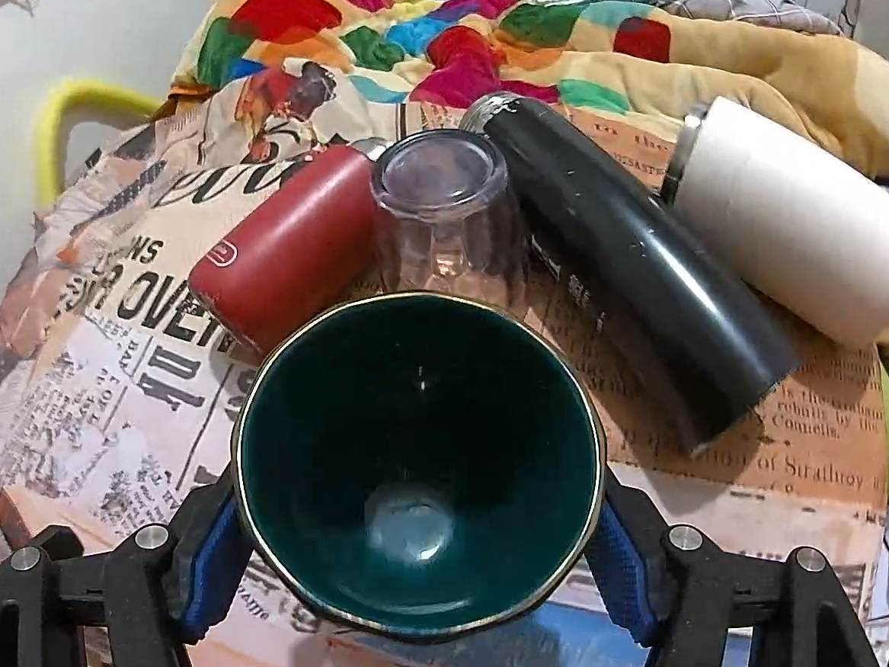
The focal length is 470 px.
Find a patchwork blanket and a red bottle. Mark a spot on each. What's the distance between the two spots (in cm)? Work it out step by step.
Patchwork blanket: at (424, 24), depth ≈ 64.8 cm
Red bottle: at (284, 264), depth ≈ 20.5 cm
Offset in the image plane ≈ 46.1 cm
Depth offset = 64.8 - 20.5 = 44.3 cm
Total distance = sqrt(offset in the image plane^2 + depth offset^2) = sqrt(46.1^2 + 44.3^2) = 63.9 cm
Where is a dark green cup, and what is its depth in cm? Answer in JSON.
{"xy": [420, 447], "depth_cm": 13.2}
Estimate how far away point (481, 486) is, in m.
0.125
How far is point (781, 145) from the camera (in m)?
0.152
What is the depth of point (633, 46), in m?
0.508
